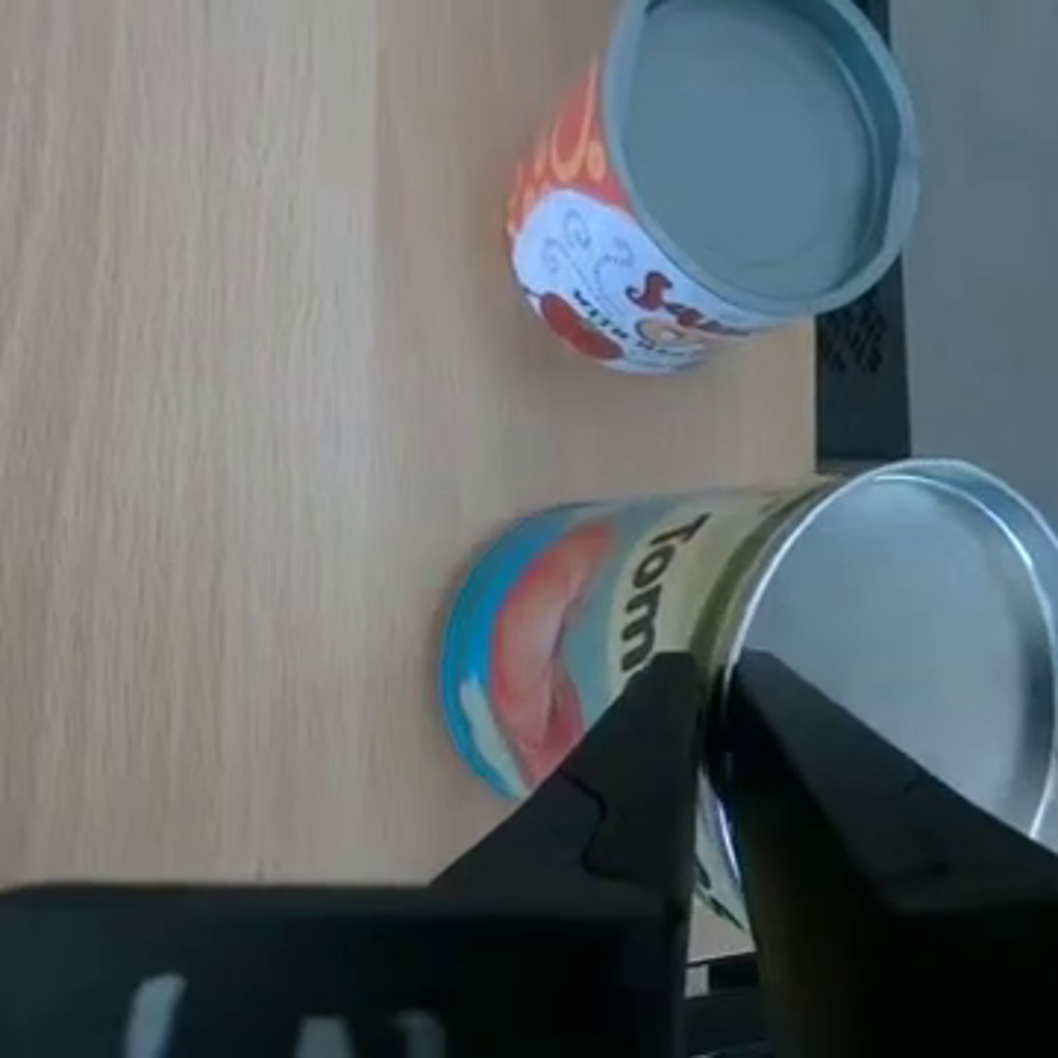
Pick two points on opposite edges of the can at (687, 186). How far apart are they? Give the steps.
True span ≈ 8.1 cm
Edges: (512, 186), (918, 186)
Apparent span = 918 - 512 = 406 px
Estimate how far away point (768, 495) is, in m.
0.13
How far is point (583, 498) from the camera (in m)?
0.22
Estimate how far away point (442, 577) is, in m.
0.20
